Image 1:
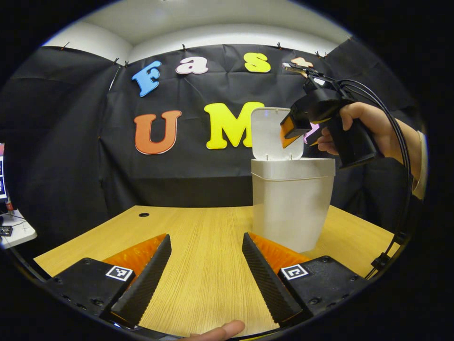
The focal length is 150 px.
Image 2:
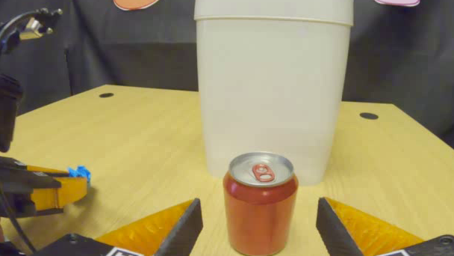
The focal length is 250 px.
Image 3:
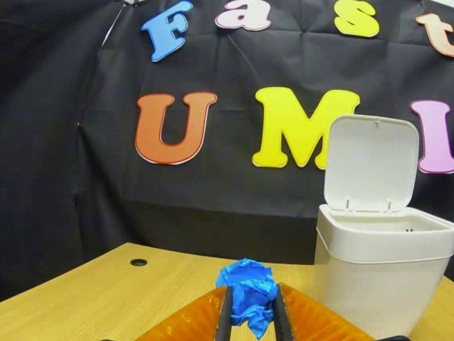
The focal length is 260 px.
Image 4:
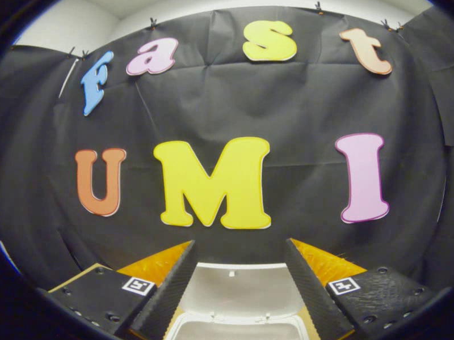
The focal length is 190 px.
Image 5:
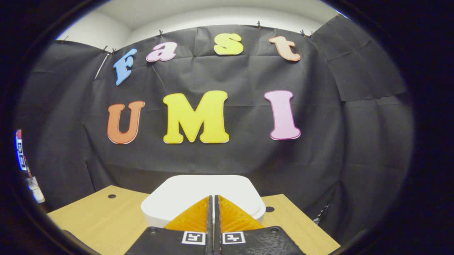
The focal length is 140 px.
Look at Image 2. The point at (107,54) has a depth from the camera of 86.8 cm.
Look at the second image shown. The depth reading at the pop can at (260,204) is 16.9 cm.
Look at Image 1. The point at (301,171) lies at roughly 27.0 cm from the camera.
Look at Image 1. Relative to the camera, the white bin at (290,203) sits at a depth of 28.3 cm.
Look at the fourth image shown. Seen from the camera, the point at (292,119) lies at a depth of 46.7 cm.
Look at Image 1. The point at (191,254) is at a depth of 32.6 cm.
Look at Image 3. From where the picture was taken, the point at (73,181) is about 83.2 cm away.
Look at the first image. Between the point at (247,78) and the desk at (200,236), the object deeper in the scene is the point at (247,78).
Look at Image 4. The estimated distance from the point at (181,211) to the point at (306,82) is 59.2 cm.
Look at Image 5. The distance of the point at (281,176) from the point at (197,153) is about 47.3 cm.
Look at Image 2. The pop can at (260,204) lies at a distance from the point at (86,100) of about 77.6 cm.
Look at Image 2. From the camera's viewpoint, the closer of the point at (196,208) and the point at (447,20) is the point at (196,208).
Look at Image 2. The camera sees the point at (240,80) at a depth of 27.5 cm.
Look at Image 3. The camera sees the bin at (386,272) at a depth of 21.7 cm.
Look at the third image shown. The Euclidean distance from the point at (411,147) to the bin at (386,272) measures 28.8 cm.
